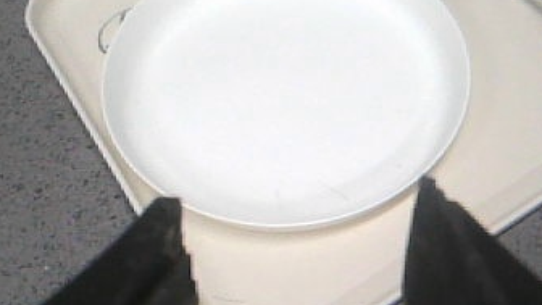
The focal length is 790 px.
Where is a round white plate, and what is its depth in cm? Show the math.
Location: (289, 76)
Opposite edges: (104, 85), (468, 85)
Apparent size = 468 - 104 = 364 px
Real size ≈ 18.1 cm
Depth = focal length × real size / apparent size = 790 × 18.1 / 364 = 39.3 cm
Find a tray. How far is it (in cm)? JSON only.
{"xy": [289, 292], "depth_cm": 33.9}
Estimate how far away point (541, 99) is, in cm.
39.9
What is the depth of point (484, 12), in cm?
43.9
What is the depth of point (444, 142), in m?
0.369
